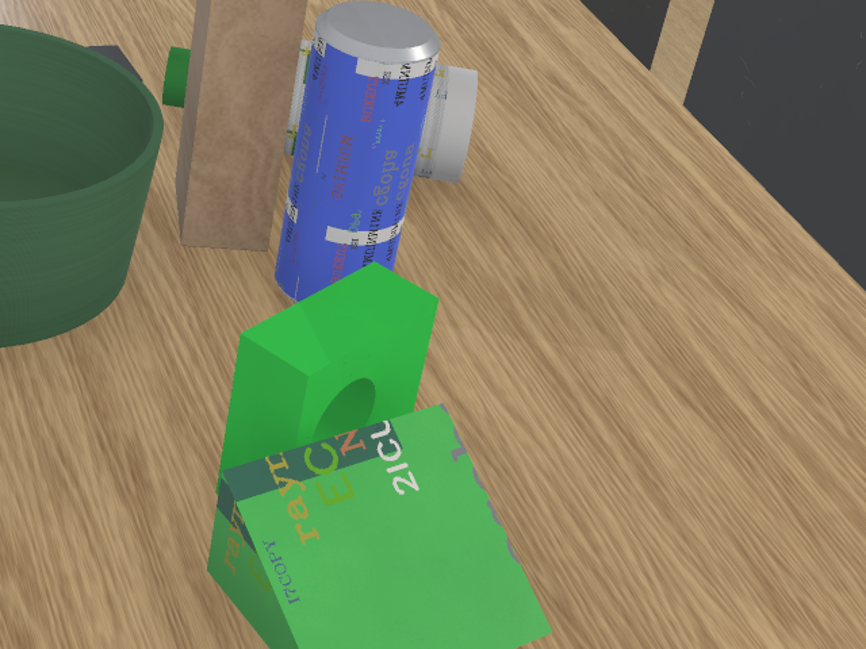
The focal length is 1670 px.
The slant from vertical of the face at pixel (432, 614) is 60°.
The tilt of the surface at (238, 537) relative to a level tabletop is 90°.
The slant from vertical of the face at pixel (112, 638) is 90°.
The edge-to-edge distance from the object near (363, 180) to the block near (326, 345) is 6.6cm.
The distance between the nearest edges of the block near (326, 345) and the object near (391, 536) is 0.4cm.
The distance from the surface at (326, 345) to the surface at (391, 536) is 7.2cm.
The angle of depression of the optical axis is 33°.
